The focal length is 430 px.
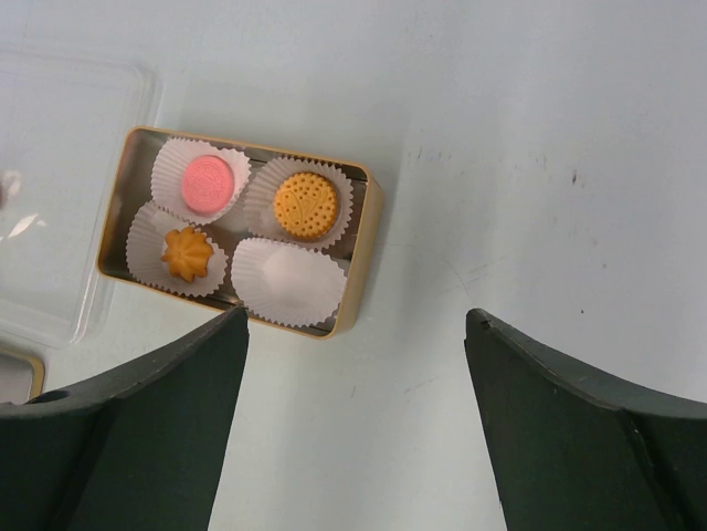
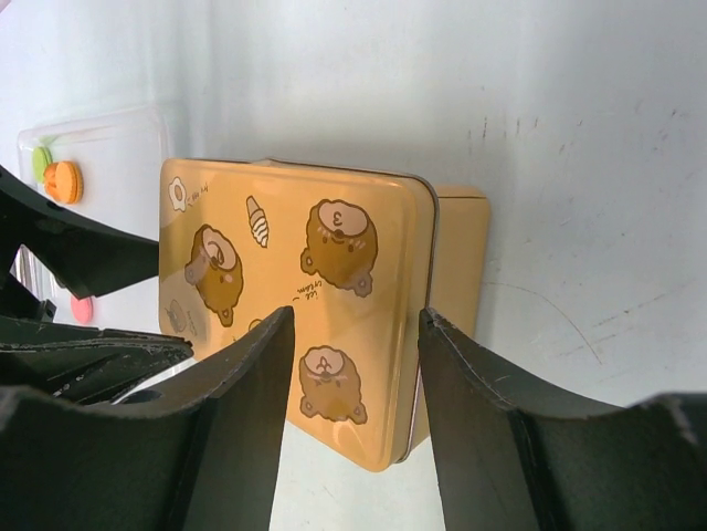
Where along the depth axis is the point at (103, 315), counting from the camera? 47.1cm
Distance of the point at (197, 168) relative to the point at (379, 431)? 16.7cm
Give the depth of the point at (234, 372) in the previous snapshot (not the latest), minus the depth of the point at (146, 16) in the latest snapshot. -21.4cm
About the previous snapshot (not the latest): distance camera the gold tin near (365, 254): 30.0cm
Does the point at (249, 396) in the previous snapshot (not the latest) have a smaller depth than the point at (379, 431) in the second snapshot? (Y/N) N
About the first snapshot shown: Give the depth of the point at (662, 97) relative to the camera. 27.7cm
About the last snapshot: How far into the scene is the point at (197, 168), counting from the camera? 23.6cm
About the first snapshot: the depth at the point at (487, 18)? 30.7cm
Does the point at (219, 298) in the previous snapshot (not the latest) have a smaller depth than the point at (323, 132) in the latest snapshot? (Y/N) N
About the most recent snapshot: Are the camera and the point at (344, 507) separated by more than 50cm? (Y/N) N
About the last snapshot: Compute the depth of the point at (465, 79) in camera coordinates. 18.8cm
